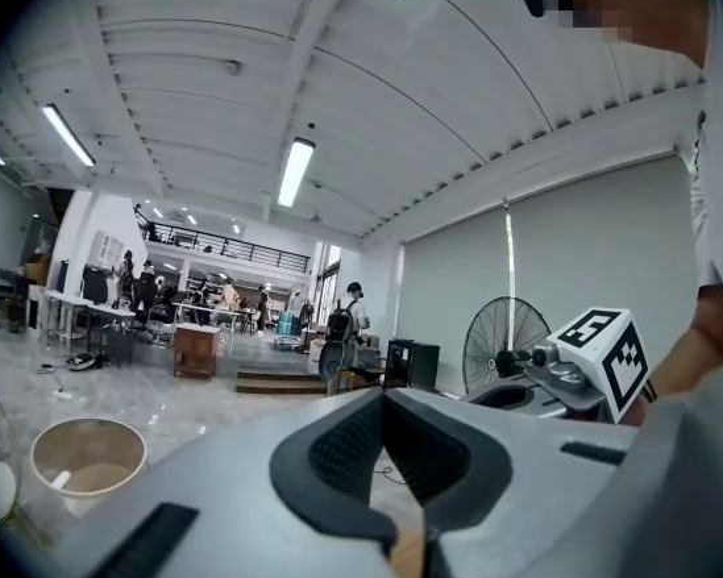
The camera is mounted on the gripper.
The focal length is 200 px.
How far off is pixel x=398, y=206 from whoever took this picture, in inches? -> 110.9 inches
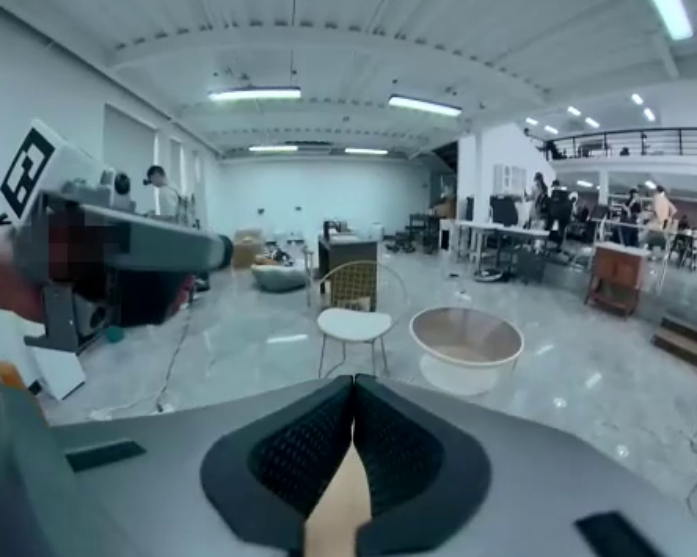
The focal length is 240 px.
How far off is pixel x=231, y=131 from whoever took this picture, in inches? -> 169.5 inches
